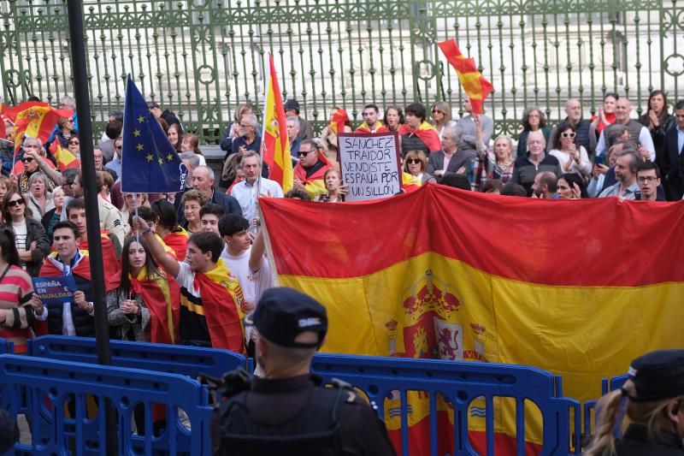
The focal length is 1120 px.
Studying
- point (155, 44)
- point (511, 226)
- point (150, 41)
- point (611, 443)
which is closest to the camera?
point (611, 443)

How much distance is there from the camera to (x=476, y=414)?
22.2 feet

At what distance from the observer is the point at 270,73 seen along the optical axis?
9297 mm

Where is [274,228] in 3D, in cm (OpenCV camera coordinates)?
(-46, 0, 757)

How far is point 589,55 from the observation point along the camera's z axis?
610 inches

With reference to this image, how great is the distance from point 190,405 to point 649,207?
9.72ft

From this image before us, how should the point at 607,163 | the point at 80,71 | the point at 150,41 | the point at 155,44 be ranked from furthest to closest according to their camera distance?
the point at 150,41
the point at 155,44
the point at 607,163
the point at 80,71

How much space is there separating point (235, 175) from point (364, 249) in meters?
5.93

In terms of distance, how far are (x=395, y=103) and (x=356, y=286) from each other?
25.5ft

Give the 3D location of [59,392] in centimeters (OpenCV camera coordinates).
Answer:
(-168, 97, 668)

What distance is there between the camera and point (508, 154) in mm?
11906

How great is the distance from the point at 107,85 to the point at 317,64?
166 inches

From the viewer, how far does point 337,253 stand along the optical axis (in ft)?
24.3

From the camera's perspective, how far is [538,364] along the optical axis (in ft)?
22.6

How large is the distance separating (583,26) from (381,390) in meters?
11.3

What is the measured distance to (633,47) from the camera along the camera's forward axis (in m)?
17.0

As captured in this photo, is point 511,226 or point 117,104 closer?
point 511,226

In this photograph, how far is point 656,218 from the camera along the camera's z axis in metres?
6.74

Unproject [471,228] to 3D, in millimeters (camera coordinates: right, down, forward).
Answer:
(818, 5, 7098)

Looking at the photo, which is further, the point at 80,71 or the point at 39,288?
the point at 39,288

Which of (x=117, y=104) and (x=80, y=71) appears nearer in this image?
(x=80, y=71)

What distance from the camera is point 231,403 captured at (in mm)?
3928

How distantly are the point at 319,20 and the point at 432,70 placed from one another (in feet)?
5.48
